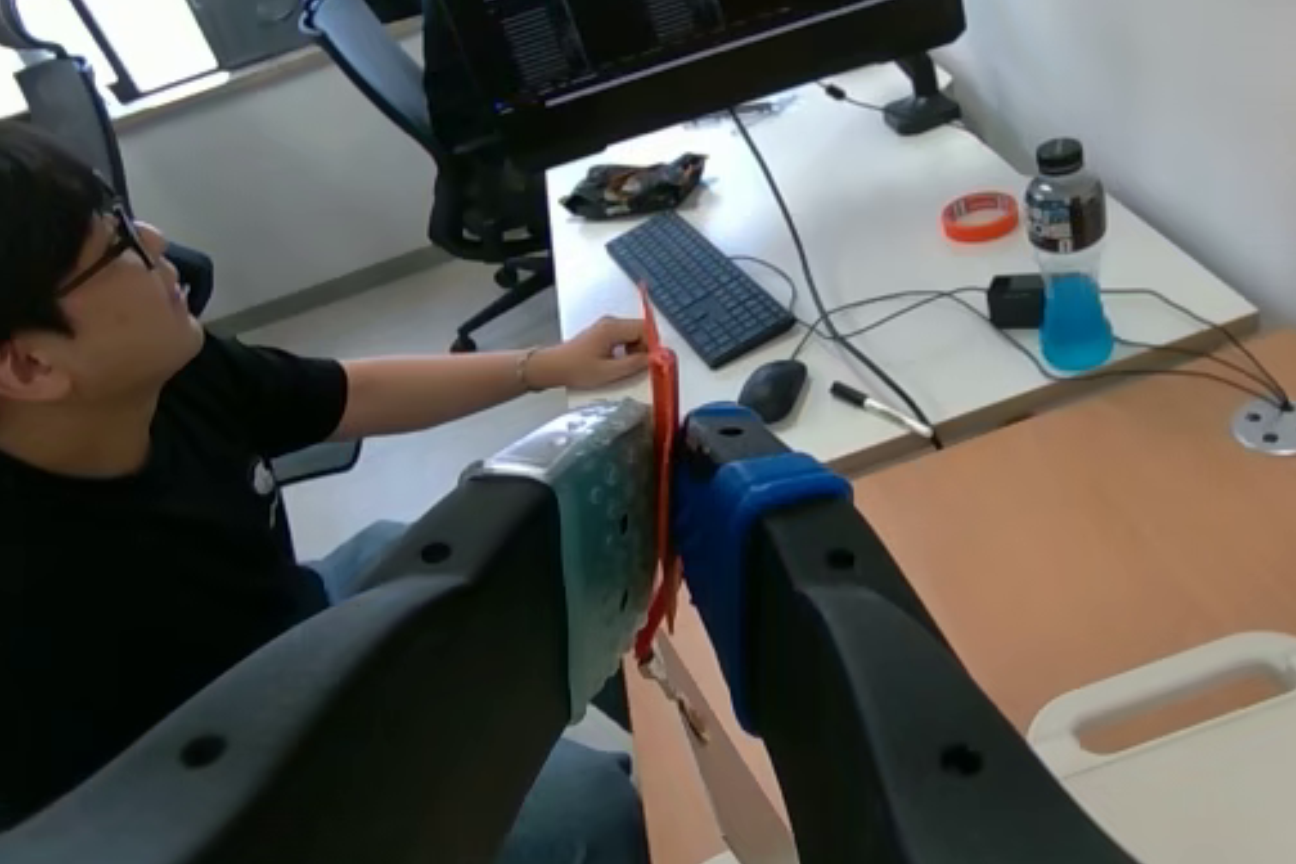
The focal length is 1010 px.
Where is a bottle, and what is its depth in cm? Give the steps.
Location: (1068, 196)
Endpoints: (1037, 257), (1099, 254)
Size in the image = sqrt((1099 - 1037)**2 + (257 - 254)**2) = 62 px
Real size ~ 5.5 cm
Depth = focal length * real size / size in the image = 1010 * 5.5 / 62 = 89.6 cm
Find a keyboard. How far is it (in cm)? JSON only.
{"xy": [713, 304], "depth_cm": 122.6}
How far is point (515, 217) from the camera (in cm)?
253.5
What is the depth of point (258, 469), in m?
1.01
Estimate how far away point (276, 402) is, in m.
1.06
